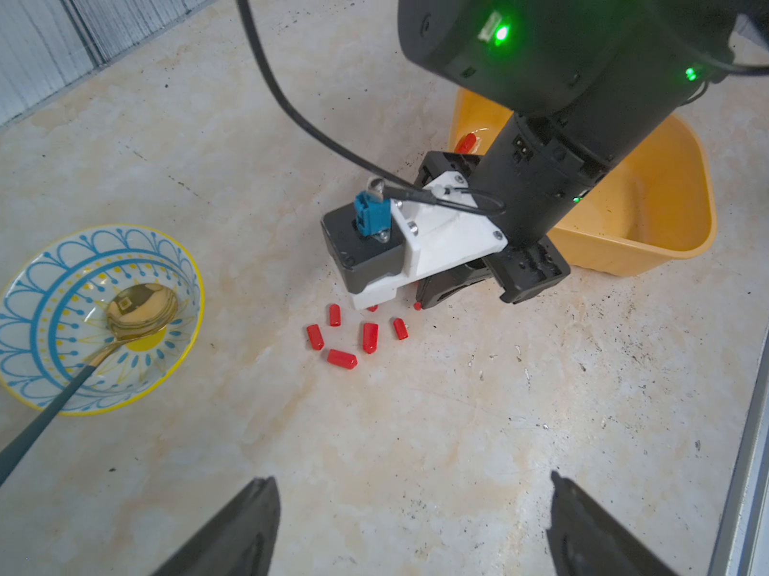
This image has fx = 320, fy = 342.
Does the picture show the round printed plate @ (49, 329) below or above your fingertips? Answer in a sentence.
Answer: The round printed plate @ (49, 329) appears above the fingertips in the picture.
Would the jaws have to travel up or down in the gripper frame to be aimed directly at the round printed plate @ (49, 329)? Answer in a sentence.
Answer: It's down.
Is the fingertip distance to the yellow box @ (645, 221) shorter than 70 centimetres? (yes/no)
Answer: yes
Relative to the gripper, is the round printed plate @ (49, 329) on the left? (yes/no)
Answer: yes
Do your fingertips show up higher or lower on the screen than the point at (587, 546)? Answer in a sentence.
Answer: In the shot, the fingertips appear higher than the point at (587, 546).
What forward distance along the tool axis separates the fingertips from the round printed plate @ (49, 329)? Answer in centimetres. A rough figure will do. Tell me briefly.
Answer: 12 centimetres more.
